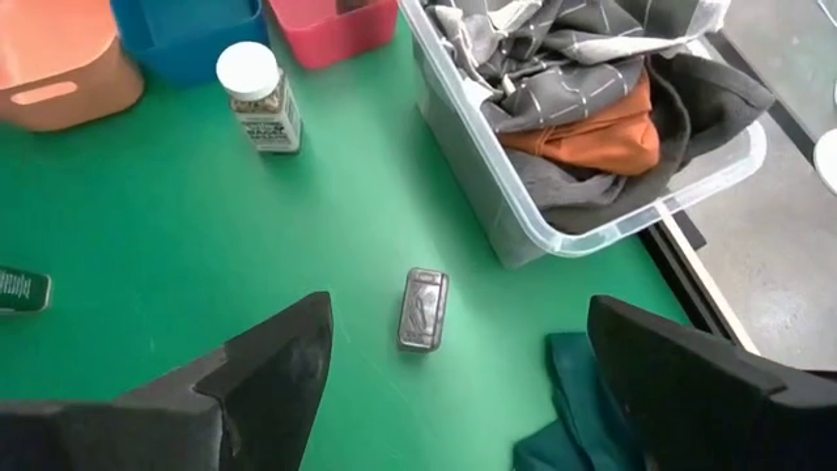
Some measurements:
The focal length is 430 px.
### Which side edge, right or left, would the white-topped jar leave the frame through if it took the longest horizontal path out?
right

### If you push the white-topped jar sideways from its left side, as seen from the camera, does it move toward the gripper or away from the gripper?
toward the gripper

